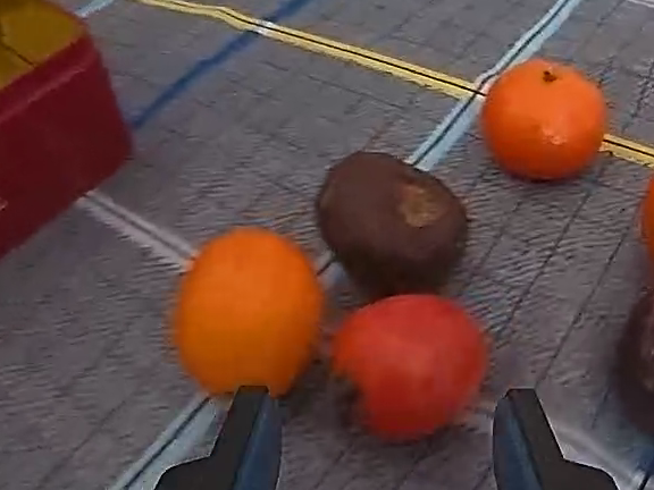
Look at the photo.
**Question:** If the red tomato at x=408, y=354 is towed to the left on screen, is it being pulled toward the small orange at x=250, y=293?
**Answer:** yes

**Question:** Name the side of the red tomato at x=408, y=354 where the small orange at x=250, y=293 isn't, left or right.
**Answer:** right

